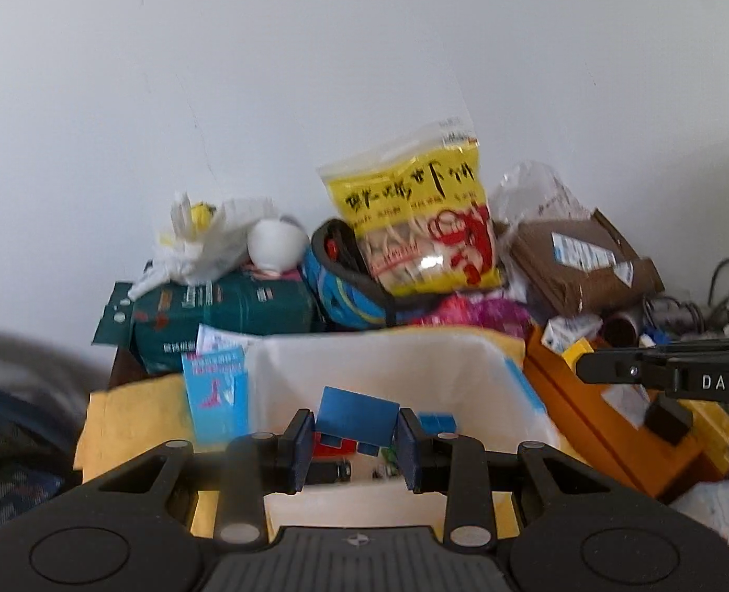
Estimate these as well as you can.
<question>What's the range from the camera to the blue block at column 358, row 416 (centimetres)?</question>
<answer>Around 14.8 centimetres.</answer>
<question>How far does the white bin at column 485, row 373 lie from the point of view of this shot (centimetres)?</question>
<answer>Somewhere near 42.6 centimetres.</answer>
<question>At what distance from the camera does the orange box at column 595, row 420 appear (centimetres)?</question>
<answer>It's roughly 45.2 centimetres from the lens.</answer>
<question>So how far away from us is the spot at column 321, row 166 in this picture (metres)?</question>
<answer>Close to 0.628 metres.</answer>
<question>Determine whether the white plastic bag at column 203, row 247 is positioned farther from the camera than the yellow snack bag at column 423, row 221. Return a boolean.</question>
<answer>False</answer>
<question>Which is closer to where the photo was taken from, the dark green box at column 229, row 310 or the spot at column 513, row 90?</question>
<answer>The dark green box at column 229, row 310 is the nearer one.</answer>
